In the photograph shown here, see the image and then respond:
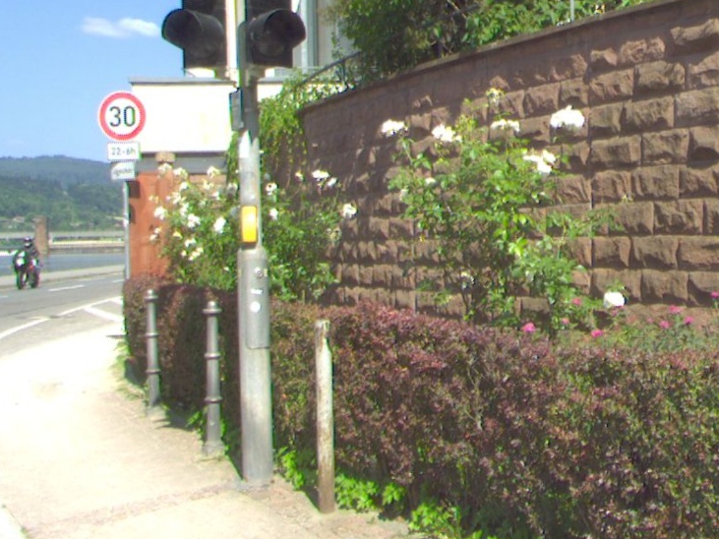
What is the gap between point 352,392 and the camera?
195 inches

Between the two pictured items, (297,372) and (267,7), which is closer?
(267,7)

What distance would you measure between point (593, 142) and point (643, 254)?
2.37 feet

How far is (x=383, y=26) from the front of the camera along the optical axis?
873 cm

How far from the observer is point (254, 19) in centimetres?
501

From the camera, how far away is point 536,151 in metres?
5.24

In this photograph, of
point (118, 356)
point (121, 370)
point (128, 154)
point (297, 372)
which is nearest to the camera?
point (297, 372)

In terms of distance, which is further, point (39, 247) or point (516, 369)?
point (39, 247)

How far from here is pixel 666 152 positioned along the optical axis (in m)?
4.95

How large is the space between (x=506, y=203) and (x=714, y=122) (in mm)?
1135

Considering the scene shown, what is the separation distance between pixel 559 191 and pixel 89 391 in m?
5.46

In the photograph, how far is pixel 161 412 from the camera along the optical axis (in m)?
7.42

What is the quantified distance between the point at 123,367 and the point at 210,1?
6.12 metres

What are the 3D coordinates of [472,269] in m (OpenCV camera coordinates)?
(0.64, 0.00, 5.44)

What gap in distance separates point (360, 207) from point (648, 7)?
3550 millimetres

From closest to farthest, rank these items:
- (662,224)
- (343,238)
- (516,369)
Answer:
(516,369) < (662,224) < (343,238)

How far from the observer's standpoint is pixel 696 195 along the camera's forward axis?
479 cm

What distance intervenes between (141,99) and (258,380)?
7.89 meters

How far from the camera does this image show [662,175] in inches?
197

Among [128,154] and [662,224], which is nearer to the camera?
[662,224]

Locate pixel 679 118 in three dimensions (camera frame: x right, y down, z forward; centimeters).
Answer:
(168, -77, 488)

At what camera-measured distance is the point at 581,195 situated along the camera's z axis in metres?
5.55

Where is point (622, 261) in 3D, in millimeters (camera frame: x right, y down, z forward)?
(1469, -45, 5265)
